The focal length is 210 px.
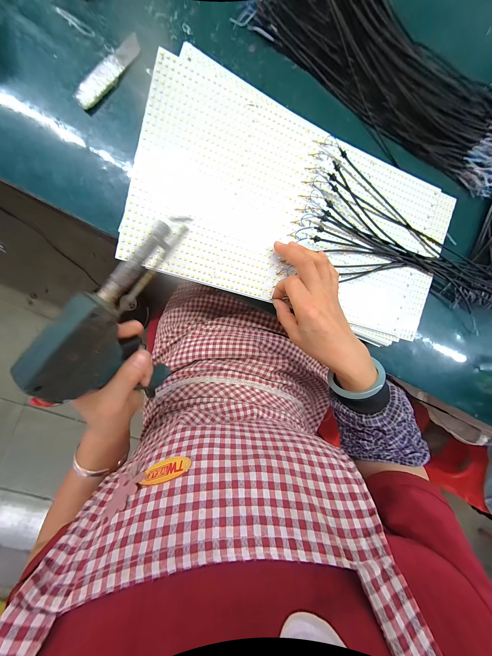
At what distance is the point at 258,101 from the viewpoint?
0.862 ft

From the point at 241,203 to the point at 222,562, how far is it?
0.344m

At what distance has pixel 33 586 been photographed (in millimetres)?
141

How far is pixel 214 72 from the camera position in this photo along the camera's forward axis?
0.249 metres

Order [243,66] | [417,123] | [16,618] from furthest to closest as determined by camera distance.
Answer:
[417,123], [243,66], [16,618]

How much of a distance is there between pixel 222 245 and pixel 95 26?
11.09 inches

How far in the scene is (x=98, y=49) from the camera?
0.246m

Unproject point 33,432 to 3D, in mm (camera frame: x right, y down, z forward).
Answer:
(-1092, 540, 1084)

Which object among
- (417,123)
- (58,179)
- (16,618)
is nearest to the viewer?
(16,618)

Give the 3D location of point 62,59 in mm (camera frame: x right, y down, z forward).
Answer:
(-212, -311, 244)

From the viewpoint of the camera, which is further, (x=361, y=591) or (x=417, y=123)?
(x=417, y=123)

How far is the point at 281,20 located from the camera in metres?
0.266

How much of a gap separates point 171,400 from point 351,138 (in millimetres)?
491

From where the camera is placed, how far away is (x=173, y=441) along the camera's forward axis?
204 mm

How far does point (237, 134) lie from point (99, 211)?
0.200 metres

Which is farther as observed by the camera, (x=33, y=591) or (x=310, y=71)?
(x=310, y=71)

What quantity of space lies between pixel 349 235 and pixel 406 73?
0.727ft

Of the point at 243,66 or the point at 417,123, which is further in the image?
the point at 417,123

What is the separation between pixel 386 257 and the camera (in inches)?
12.55

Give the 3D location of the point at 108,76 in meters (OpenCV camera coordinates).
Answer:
(-0.161, -0.295, 0.248)

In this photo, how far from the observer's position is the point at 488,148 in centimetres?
34.5

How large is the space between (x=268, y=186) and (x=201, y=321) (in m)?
0.244

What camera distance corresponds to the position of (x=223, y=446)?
7.63 inches
